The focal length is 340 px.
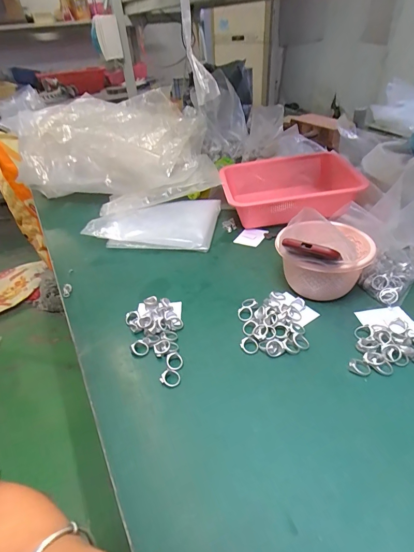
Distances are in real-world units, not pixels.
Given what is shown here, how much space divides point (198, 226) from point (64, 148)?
46.3 centimetres

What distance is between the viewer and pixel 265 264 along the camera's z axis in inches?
25.84

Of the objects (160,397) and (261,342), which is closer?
(160,397)

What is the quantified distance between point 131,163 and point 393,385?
2.246 feet

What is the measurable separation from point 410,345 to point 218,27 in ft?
8.828

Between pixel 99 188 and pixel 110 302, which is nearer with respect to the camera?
pixel 110 302

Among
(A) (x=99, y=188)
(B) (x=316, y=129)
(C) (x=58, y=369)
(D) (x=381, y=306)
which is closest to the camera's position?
(D) (x=381, y=306)

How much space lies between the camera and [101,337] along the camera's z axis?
0.518 metres

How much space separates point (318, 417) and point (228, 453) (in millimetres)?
112

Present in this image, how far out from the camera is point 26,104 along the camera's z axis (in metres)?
1.142

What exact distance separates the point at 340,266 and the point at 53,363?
4.298 feet

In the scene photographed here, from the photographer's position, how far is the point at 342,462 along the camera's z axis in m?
0.352

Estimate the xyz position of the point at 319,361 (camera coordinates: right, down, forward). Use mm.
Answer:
(151, 115, 462)

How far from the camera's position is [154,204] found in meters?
0.798

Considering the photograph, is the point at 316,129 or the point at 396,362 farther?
the point at 316,129

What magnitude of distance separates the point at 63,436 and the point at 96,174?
860 mm

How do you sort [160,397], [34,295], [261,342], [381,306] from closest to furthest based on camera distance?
[160,397], [261,342], [381,306], [34,295]

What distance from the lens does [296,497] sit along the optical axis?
330 mm

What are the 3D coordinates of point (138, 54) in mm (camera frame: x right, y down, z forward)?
(-449, -1463, 2259)

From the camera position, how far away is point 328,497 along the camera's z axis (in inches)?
12.93

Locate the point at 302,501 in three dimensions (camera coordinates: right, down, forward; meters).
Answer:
(0.091, 0.215, 0.327)

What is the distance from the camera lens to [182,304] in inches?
22.53

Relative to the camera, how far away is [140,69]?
2.235 metres
